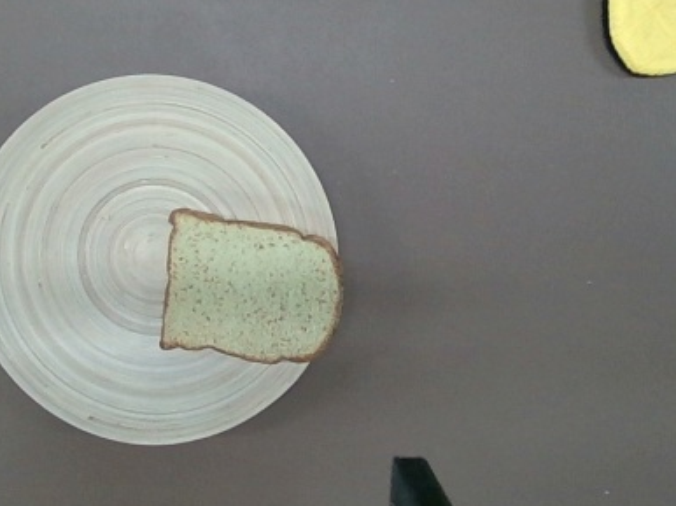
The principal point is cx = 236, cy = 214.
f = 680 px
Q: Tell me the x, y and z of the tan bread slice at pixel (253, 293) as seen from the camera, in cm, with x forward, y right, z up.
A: (53.9, 1.3, -6.3)
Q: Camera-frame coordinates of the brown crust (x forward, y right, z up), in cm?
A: (54.8, -2.8, -0.2)
